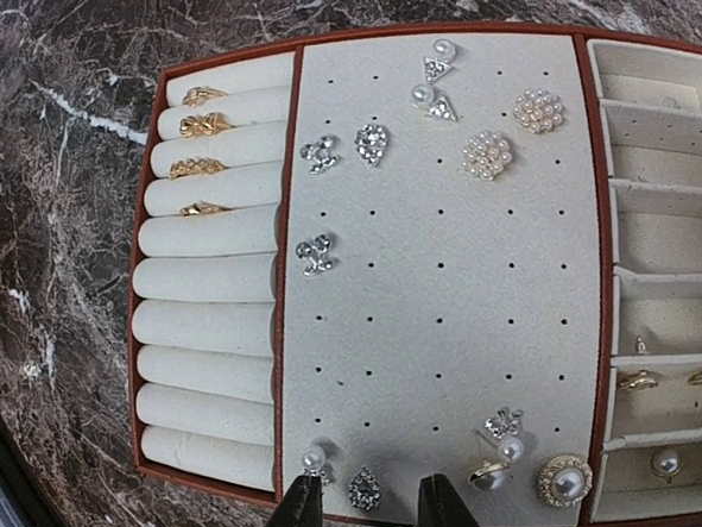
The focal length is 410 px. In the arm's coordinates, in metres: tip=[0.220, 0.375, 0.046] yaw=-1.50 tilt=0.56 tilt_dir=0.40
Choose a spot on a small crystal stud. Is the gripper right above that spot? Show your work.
Small crystal stud: pixel (366, 488)
Going straight down, the gripper lands at: (378, 477)
Gap right in the image: about -0.003 m
Gap up in the image: about -0.003 m
Image right, in the arm's axes = (cos(yaw), sin(yaw)) = (cos(-1.50), sin(-1.50)) = (0.071, -0.997)
Image up, in the arm's axes = (-sin(yaw), cos(yaw)) = (0.997, 0.071)
Move = gap right * image right + gap up * image up = -0.003 * (0.071, -0.997) + (-0.003) * (0.997, 0.071) = (-0.003, 0.003) m
Goal = tip + move = (0.220, 0.375) + (-0.003, 0.003) = (0.217, 0.378) m
Distance to move = sqrt((-0.003)^2 + 0.003^2) = 0.004 m
Lined up (within 0.02 m)? 0.004 < 0.02, so yes
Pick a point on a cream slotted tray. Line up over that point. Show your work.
Cream slotted tray: pixel (475, 309)
Going straight down, the gripper lands at: (378, 477)
Gap right in the image: about 0.025 m
Gap up in the image: about 0.046 m
Image right, in the arm's axes = (cos(yaw), sin(yaw)) = (cos(-1.50), sin(-1.50)) = (0.071, -0.997)
Image up, in the arm's axes = (-sin(yaw), cos(yaw)) = (0.997, 0.071)
Move = gap right * image right + gap up * image up = 0.025 * (0.071, -0.997) + 0.046 * (0.997, 0.071) = (0.048, -0.022) m
Goal = tip + move = (0.220, 0.375) + (0.048, -0.022) = (0.268, 0.353) m
Distance to move = sqrt(0.048^2 + (-0.022)^2) = 0.053 m
Lined up before moving (within 0.02 m)? 0.053 >= 0.02, so no
